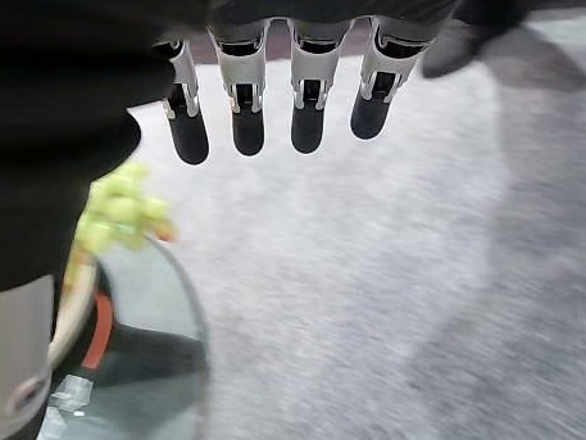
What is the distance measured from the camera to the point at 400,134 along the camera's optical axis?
2.974 ft

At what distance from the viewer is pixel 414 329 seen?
65.6cm

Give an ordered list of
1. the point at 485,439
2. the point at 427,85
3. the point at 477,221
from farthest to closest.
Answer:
the point at 427,85
the point at 477,221
the point at 485,439

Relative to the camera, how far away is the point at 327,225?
0.80 metres

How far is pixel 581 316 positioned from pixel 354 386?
350mm

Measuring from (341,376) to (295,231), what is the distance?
0.29 meters

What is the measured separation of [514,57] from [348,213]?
21.87 inches

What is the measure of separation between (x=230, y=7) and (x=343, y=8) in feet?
0.07

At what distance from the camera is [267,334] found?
701mm

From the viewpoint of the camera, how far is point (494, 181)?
779 millimetres

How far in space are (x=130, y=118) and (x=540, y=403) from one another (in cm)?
67.4

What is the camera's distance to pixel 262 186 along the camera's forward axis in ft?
2.97

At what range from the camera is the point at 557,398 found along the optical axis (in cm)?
56.1

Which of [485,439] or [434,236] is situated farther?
[434,236]

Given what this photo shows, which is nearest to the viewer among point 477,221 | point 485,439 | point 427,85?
point 485,439

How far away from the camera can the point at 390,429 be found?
23.06 inches

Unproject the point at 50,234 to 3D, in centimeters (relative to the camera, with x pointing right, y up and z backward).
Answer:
(-3.9, -0.2, -6.4)

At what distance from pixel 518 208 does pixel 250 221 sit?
501 mm

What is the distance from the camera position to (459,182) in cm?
79.5

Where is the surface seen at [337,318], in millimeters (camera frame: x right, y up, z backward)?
(77, -169, -691)

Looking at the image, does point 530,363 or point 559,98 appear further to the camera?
point 559,98

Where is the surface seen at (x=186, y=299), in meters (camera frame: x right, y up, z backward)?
(-0.090, -0.067, -0.335)
